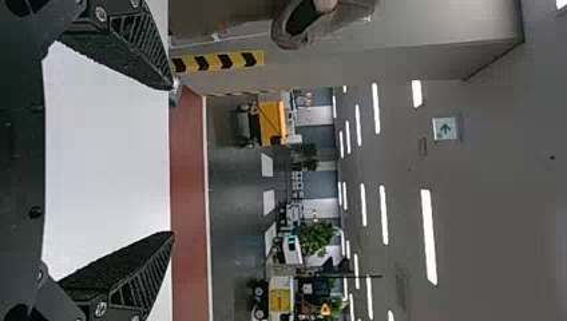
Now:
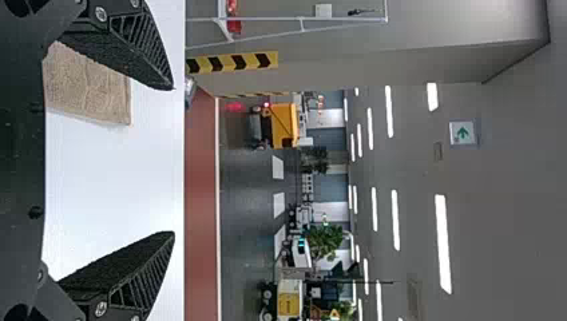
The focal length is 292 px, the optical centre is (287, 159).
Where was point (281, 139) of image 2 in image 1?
[269, 137]
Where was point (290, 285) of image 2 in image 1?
[281, 281]
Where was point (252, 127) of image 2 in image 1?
[240, 126]
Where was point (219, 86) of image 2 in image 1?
[206, 85]
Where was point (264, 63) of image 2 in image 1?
[250, 62]
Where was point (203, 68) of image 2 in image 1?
[190, 68]
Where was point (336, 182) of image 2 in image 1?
[326, 179]
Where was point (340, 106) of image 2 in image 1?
[328, 103]
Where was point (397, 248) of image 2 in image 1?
[386, 242]
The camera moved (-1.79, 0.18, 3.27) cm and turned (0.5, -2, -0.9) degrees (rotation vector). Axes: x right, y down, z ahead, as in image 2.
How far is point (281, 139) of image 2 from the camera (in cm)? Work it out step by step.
Same point in image 1: (269, 137)
Lens distortion: small
With the camera's turn undone = (269, 137) rotated by (-0.5, 2, 0.9) degrees = (280, 139)
Shift in x = 280 - 281 = -1 px, too small to triangulate
Depth by eye ~ 484.9 cm
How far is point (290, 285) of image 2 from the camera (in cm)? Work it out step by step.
Same point in image 1: (281, 281)
Lens distortion: small
With the camera's turn undone = (281, 281) rotated by (-0.5, 2, 0.9) degrees = (289, 284)
Shift in x = 289 - 290 = -1 px, too small to triangulate
Depth by eye ~ 513.2 cm
